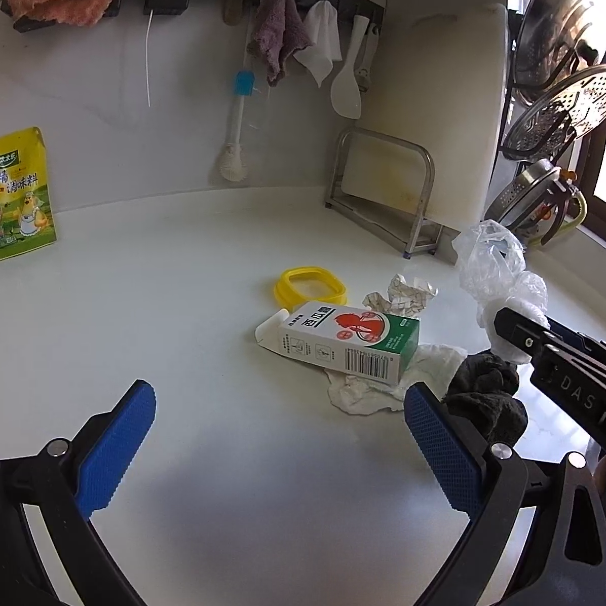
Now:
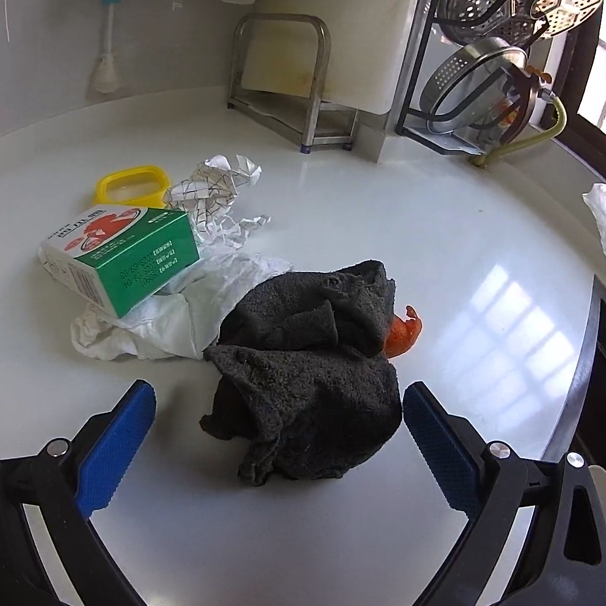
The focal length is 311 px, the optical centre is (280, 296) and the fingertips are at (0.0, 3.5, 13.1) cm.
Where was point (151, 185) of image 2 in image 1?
[316, 282]
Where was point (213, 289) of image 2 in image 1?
[438, 366]
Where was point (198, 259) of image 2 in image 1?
[416, 348]
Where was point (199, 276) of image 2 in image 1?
[423, 358]
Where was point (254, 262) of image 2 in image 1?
[455, 350]
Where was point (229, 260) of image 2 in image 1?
[436, 348]
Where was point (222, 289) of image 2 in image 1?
[444, 365]
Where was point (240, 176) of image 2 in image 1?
[429, 294]
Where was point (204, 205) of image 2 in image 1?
[406, 312]
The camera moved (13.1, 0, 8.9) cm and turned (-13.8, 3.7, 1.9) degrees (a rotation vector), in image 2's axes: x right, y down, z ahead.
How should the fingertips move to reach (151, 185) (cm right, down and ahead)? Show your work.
Same point in image 1: (316, 282)
Lens distortion: too large to triangulate
Depth: about 24.2 cm
Right of the camera: about -11.2 cm
Down from the camera: about -9.7 cm
Offset = (right, down, depth) - fingertips = (-11.2, -9.7, 24.2) - (0.0, 3.5, 13.1) = (-11.2, -13.2, 11.1) cm
If I closed now, would that point be between the fingertips? no
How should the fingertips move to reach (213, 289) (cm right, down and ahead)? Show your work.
Same point in image 1: (438, 366)
Lens distortion: too large to triangulate
Depth: about 13.8 cm
Right of the camera = (x - centre x) * depth / focal length = (213 - 280) * 13.8 / 311 = -3.0 cm
Down from the camera = (y - centre y) * depth / focal length = (289 - 296) * 13.8 / 311 = -0.3 cm
Offset = (right, down, depth) - fingertips = (-3.0, -0.3, 13.8) - (0.0, 3.5, 13.1) = (-3.0, -3.8, 0.7) cm
If I closed now, would that point be between the fingertips? no
